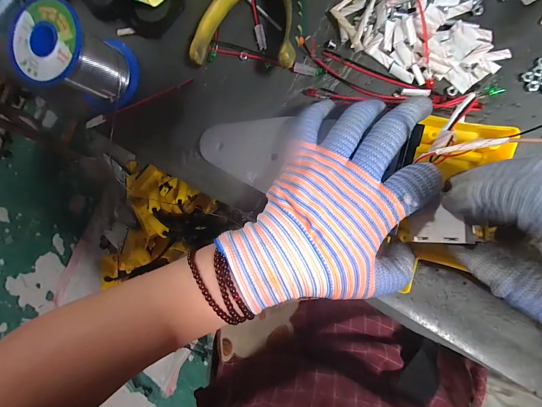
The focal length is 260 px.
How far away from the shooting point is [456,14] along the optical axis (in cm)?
19.2

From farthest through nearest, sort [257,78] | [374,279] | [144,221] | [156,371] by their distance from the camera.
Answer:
[156,371], [144,221], [257,78], [374,279]

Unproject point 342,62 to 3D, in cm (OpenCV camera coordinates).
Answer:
(5.8, -11.6, 21.1)

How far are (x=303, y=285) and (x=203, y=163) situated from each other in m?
0.140

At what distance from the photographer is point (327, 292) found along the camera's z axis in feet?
0.557

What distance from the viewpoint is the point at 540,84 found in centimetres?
18.8

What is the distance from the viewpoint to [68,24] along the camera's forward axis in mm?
189

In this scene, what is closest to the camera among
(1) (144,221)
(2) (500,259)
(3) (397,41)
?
(2) (500,259)

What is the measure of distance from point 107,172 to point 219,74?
1069 mm

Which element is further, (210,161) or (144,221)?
(144,221)

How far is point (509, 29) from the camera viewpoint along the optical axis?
19.0cm

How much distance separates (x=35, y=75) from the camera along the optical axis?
0.197m

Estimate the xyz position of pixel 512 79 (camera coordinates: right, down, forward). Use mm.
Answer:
(178, -92, 192)

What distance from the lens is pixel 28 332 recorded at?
0.550 feet

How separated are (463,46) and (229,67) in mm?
183

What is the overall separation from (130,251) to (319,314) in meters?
0.638

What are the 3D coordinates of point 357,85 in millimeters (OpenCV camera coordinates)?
(71, -96, 210)

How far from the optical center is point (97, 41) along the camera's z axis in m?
0.225

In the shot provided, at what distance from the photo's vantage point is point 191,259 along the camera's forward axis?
0.564 feet

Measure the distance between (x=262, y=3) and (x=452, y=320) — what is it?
305 mm

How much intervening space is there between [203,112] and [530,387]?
1.131ft

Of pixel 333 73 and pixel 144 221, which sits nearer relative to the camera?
pixel 333 73
